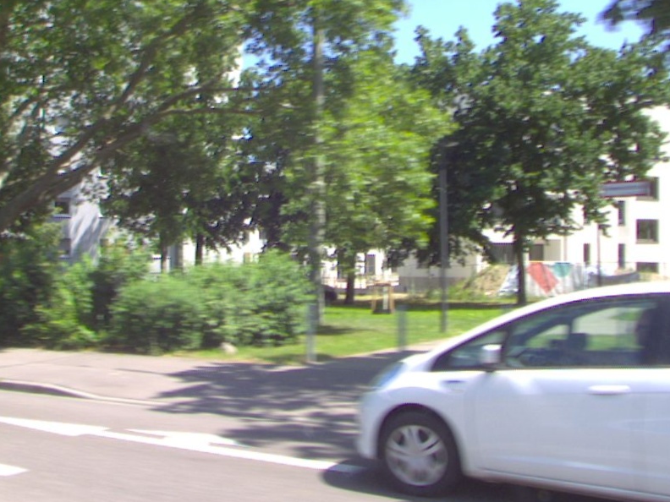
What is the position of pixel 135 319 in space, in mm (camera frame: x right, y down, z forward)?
(-3678, 1202, 14905)

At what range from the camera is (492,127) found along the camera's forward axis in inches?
1417

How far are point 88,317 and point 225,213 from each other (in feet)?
91.7

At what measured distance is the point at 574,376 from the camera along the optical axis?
17.8ft

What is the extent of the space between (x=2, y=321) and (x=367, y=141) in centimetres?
870

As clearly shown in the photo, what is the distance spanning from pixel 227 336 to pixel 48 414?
5.59 meters

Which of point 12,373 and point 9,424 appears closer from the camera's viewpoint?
point 9,424

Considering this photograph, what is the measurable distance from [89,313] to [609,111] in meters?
26.5

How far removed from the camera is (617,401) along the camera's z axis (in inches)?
208

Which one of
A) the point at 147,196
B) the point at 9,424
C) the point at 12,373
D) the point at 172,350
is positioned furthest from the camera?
the point at 147,196

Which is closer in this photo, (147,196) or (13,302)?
(13,302)

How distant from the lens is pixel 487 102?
120ft

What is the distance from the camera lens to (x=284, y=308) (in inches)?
660

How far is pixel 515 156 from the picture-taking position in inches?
1420

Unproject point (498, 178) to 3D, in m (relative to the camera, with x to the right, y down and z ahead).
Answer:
(6.36, -2.73, 33.89)

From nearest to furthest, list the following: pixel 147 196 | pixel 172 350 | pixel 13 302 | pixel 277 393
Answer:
pixel 277 393 → pixel 172 350 → pixel 13 302 → pixel 147 196

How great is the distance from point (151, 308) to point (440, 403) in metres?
9.73

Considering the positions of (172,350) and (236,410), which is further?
(172,350)

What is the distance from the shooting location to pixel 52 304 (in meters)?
15.8

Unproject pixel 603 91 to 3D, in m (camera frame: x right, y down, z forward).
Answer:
(10.78, -6.23, 35.49)

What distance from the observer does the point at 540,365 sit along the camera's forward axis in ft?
18.9

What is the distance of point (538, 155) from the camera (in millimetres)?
35763

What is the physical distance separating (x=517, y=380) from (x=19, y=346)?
12.6 metres
